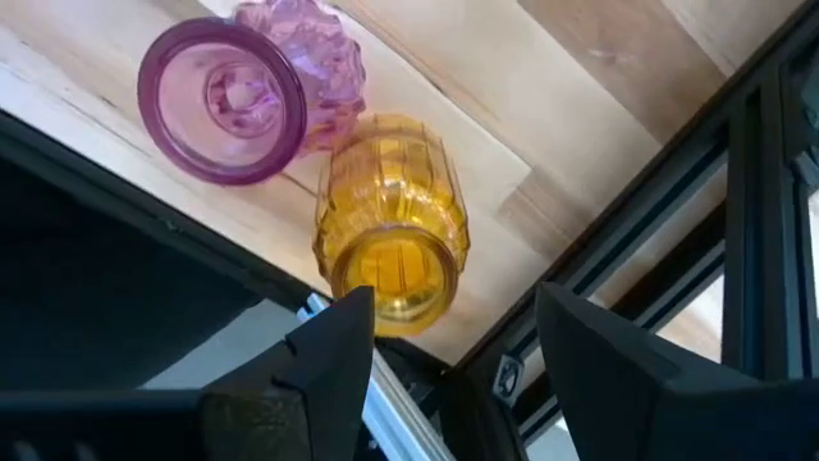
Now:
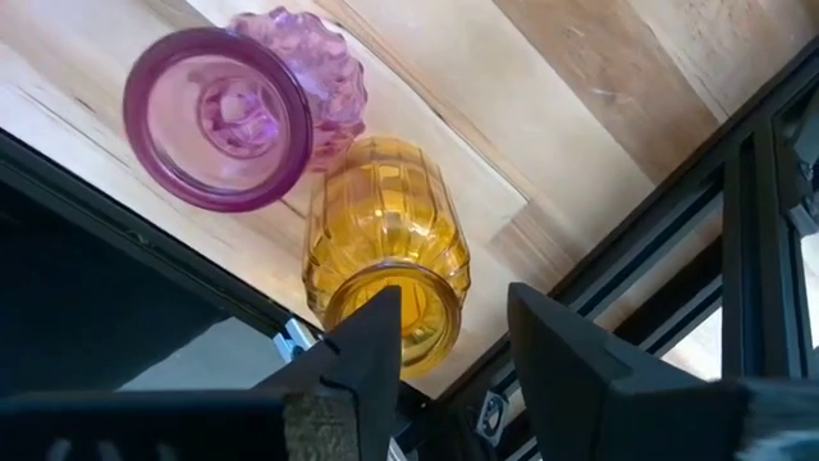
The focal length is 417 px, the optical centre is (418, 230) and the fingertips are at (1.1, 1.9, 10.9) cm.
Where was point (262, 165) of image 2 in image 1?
[264, 142]
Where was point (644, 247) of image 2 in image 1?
[651, 208]
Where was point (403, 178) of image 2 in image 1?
[402, 150]
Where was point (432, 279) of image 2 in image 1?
[430, 241]
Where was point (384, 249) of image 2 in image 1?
[384, 214]
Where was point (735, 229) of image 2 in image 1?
[738, 191]
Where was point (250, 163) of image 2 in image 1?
[253, 141]
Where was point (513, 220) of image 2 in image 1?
[519, 188]
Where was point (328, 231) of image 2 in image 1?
[332, 202]
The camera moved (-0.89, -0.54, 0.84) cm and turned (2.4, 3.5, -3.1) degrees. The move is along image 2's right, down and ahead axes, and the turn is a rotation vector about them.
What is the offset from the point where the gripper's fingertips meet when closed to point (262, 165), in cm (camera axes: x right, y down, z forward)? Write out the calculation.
Match in image 1: (264, 142)
Lens distortion: small
Without the rotation = (264, 142) rotated by (-2.4, -3.5, 3.1) degrees = (240, 149)
Disparity in x = 240 - 262 = -22 px
Pixels from centre = 240 - 418 = -178 px
Depth = (focal length * move right - pixels from centre * move ahead) / disparity = (417 * (-0.89) - (-178) * 0.84) / (-22) = (-371.13 - (-149.52)) / (-22) = -221.61 / (-22) = 10.1 cm
Right of the camera = (x - centre x) * depth / focal length = (262 - 418) * 10.1 / 417 = -3.8 cm
Down from the camera = (y - centre y) * depth / focal length = (165 - 230) * 10.1 / 417 = -1.6 cm
From the fingertips = (right, down, depth) - fingertips = (-3.8, -1.6, 10.1) - (1.1, 1.9, 10.9) = (-4.9, -3.5, -0.8) cm
Is that point where the fingertips would close? no
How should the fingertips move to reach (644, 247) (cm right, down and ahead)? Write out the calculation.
Match in image 1: (651, 208)
Lens distortion: small
Without the rotation = (651, 208) rotated by (-2.4, -3.5, 3.1) degrees = (619, 237)
Disparity in x = 619 - 644 = -25 px
Pixels from centre = 619 - 418 = 201 px
Depth = (focal length * move right - pixels from centre * move ahead) / disparity = (417 * (-0.89) - 201 * 0.84) / (-25) = (-371.13 - 168.84) / (-25) = -539.97 / (-25) = 21.6 cm
Right of the camera = (x - centre x) * depth / focal length = (644 - 418) * 21.6 / 417 = 11.7 cm
Down from the camera = (y - centre y) * depth / focal length = (247 - 230) * 21.6 / 417 = 0.9 cm
From the fingertips = (right, down, depth) - fingertips = (11.7, 0.9, 21.6) - (1.1, 1.9, 10.9) = (10.6, -1.0, 10.7) cm
Is that point where the fingertips would close? no
